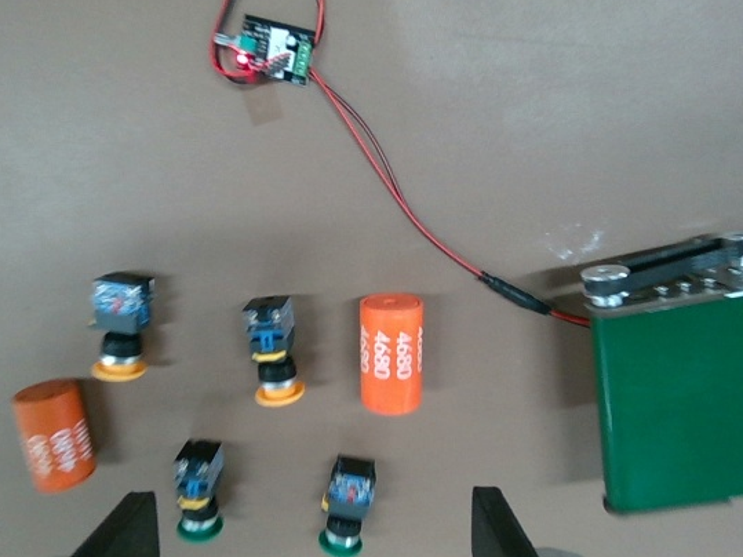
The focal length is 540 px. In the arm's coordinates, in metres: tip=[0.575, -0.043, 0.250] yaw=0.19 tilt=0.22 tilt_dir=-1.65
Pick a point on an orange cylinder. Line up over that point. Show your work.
Orange cylinder: at (392, 317)
Spot straight below the gripper: (356, 283)
Offset right in the picture ≈ 0.027 m
Offset up in the picture ≈ -0.012 m
Picture right, in the arm's axes = (cos(yaw), sin(yaw)) = (cos(0.19), sin(0.19)) = (0.982, 0.189)
Picture up, in the arm's axes = (-sin(yaw), cos(yaw)) = (-0.189, 0.982)
Move = offset right × picture right + offset up × picture up = 0.027 × (0.982, 0.189) + (-0.012) × (-0.189, 0.982) = (0.029, -0.007) m
New position = tip + move = (0.575, -0.043) + (0.029, -0.007) = (0.604, -0.050) m
Distance to move = √(0.029² + (-0.007)²) = 0.030 m
Lined up to begin with (within 0.02 m)? 0.030 ≥ 0.02, so no
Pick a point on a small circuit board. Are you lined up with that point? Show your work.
Small circuit board: at (272, 42)
Spot straight below the gripper: (356, 283)
Offset right in the picture ≈ -0.052 m
Offset up in the picture ≈ 0.170 m
Picture right, in the arm's axes = (cos(yaw), sin(yaw)) = (cos(0.19), sin(0.19)) = (0.982, 0.189)
Picture up, in the arm's axes = (-sin(yaw), cos(yaw)) = (-0.189, 0.982)
Move = offset right × picture right + offset up × picture up = -0.052 × (0.982, 0.189) + 0.170 × (-0.189, 0.982) = (-0.083, 0.157) m
New position = tip + move = (0.575, -0.043) + (-0.083, 0.157) = (0.492, 0.114) m
Distance to move = √((-0.083)² + 0.157²) = 0.178 m
Lined up (within 0.02 m)? 0.178 ≥ 0.02, so no
